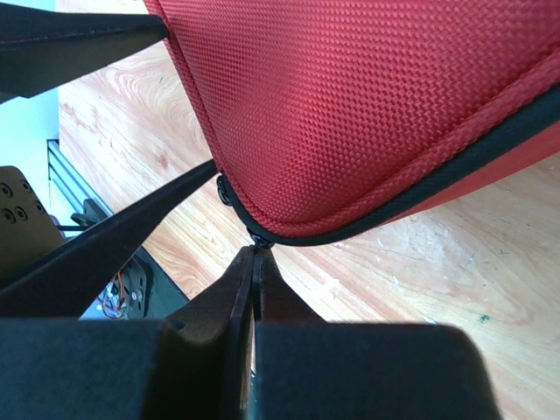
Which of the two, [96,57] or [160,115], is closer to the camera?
[96,57]

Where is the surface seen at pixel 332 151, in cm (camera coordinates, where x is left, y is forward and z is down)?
(-1.4, 9.8, -1.5)

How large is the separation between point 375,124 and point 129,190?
1.297ft

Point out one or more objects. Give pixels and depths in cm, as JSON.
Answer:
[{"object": "kit", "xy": [429, 105], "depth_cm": 8.0}]

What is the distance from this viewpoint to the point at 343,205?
10.1 cm

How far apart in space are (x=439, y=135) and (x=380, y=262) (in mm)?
134

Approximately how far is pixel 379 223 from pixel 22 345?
81mm

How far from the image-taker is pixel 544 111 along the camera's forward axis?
6.7 cm

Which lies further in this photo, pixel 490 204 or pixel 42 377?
pixel 490 204

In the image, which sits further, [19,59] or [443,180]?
[19,59]

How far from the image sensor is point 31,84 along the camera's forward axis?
0.133 m

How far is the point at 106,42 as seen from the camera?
0.426ft

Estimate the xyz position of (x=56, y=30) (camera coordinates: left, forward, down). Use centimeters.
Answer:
(6.9, 11.3, -5.5)

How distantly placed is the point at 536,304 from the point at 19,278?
0.183 meters

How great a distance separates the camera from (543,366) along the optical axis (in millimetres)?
156

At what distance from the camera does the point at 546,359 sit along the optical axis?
155mm

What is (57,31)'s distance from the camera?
11.2 cm

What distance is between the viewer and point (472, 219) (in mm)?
167
